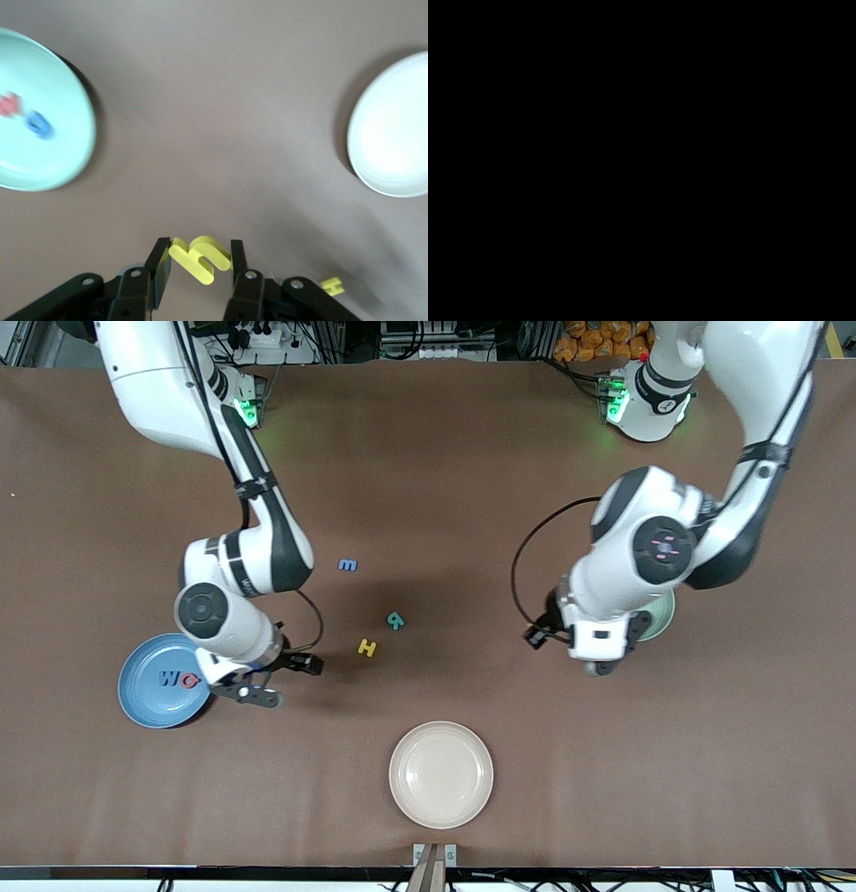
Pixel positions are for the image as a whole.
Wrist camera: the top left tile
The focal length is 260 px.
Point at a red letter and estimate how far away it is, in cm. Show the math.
Pixel: (10, 105)
Edges: (10, 93), (10, 116)
Apparent size = 116 - 93 = 23 px
Actual size: about 3.0 cm
Depth = focal length * actual size / apparent size = 260 * 3.0 / 23 = 33.9 cm
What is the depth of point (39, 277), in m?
0.429
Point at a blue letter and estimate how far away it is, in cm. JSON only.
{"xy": [40, 126], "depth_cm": 33.9}
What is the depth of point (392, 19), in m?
0.325
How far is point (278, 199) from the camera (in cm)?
40.1
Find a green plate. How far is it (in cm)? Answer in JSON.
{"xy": [60, 134], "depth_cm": 34.8}
